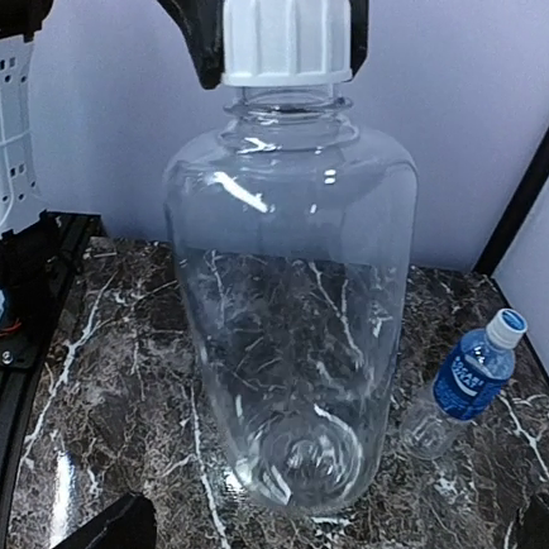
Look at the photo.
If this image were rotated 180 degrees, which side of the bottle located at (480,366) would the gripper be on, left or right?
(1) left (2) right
2

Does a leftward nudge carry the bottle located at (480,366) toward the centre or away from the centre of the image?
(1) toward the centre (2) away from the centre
1

